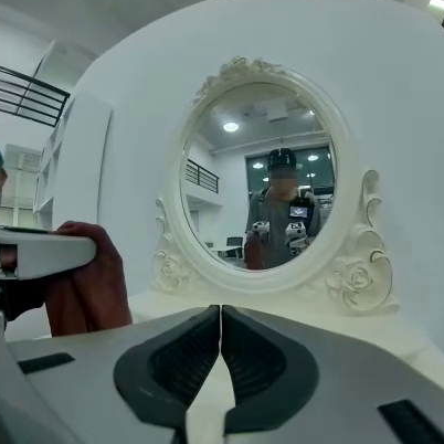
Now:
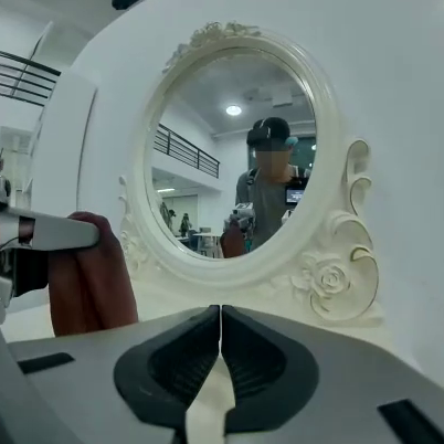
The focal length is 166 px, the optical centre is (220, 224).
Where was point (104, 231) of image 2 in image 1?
moved
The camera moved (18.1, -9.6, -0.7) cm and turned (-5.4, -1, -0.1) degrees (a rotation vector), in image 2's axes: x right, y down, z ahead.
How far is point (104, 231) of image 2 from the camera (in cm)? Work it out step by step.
In image 1: it moved, so can't triangulate
Depth ≈ 17.2 cm
